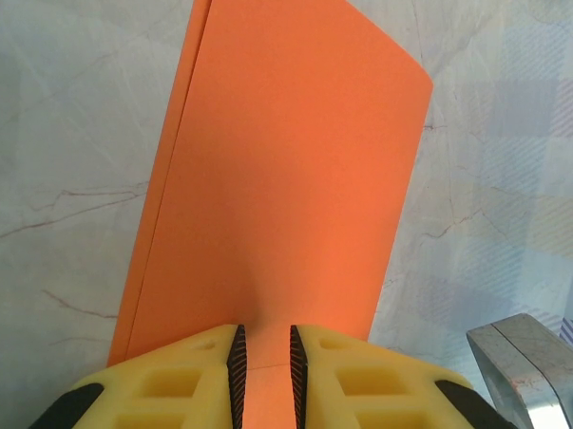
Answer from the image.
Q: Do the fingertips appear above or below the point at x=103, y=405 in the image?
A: above
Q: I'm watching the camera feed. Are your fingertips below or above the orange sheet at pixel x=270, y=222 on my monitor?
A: below
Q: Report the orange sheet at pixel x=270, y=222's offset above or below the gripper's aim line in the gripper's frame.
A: 1.0 inches up
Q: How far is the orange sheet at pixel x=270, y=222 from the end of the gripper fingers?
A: 1.2 inches
